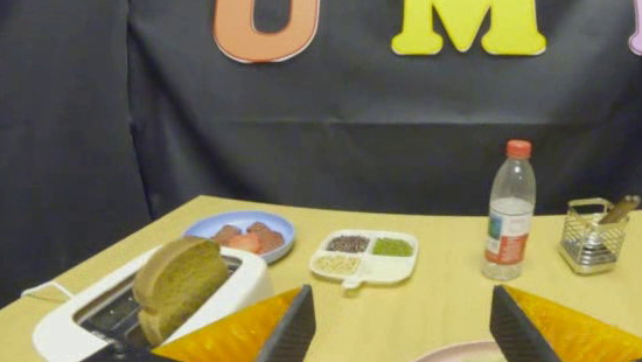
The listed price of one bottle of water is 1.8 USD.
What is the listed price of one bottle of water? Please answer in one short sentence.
The listed price of one bottle of water is 1.8 USD.

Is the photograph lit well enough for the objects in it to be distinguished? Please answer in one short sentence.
Yes, the lighting is sufficient for the objects to be distinguished.

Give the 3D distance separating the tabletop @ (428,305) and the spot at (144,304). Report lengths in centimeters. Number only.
38.0

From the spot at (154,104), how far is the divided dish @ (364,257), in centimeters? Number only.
72.7

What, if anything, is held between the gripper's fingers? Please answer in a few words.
Nothing is being held.

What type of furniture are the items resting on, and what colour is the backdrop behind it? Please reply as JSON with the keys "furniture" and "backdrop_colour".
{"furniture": "table", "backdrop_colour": "black"}

